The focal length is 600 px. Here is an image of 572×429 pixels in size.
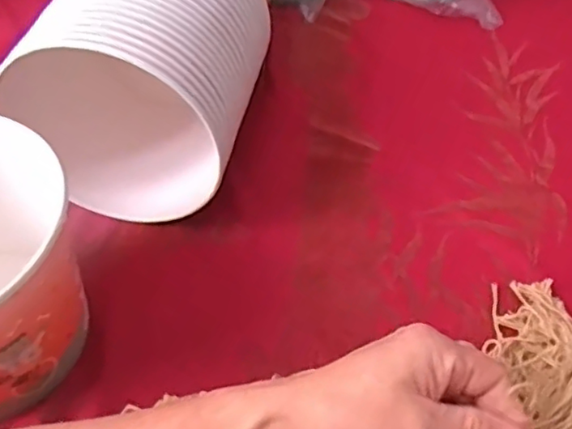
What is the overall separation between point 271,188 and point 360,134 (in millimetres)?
109

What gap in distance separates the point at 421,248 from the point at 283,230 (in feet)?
0.368

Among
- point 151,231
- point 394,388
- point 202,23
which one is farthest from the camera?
point 151,231

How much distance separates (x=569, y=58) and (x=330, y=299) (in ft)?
1.329

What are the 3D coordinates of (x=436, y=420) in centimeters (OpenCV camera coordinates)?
(7.0, 9.6, 27.9)

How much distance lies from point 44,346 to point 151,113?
0.215 m

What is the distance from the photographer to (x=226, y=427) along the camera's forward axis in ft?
0.935

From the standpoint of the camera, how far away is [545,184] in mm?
523

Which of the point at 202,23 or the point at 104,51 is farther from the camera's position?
the point at 202,23

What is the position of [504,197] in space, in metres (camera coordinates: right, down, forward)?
(0.188, -0.015, 0.514)

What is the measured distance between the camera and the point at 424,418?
0.907ft

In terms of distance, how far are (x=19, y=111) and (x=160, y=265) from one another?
5.86 inches

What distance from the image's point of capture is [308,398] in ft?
0.929

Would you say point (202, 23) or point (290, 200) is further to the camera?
point (290, 200)

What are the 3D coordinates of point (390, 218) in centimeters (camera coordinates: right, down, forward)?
(8.6, 0.3, 49.6)

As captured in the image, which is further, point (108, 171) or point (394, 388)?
point (108, 171)

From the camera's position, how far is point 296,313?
441 millimetres

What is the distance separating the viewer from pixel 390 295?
1.478 feet

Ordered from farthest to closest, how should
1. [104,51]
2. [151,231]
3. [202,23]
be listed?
[151,231] → [202,23] → [104,51]

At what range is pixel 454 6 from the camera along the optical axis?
2.196 feet

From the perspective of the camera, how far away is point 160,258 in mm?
463

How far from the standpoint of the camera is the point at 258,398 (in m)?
0.287

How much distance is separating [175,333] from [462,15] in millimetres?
487
